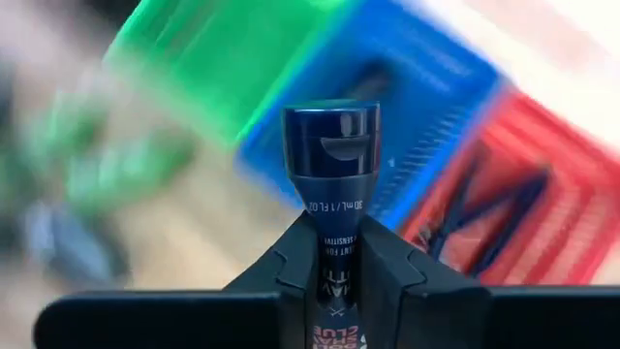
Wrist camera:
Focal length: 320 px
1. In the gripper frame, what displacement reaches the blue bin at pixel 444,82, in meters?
Right by 0.090 meters, up by 0.037 meters, forward by 0.150 meters
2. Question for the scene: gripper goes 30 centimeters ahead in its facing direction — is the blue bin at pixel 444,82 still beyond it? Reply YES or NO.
NO
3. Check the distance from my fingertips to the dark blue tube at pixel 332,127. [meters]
About 0.045 meters
